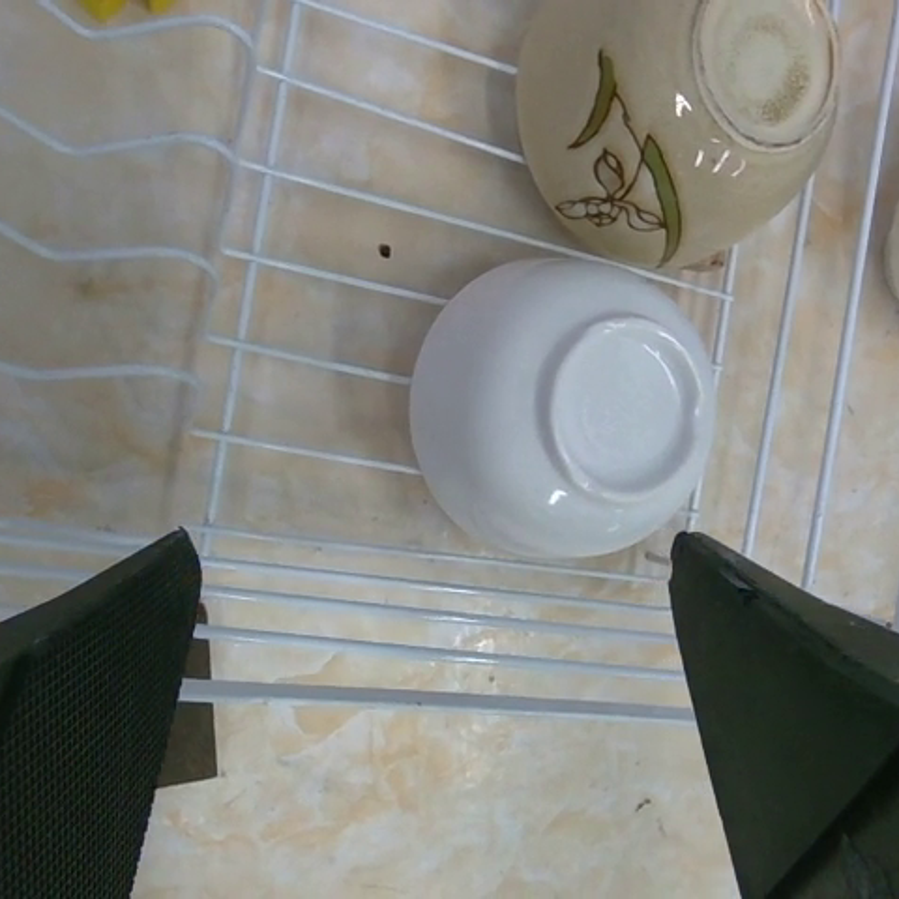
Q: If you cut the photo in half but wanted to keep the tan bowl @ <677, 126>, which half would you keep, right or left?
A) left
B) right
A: B) right
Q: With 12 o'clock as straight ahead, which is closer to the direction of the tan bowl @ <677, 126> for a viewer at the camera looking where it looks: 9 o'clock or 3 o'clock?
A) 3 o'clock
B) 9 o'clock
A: A) 3 o'clock
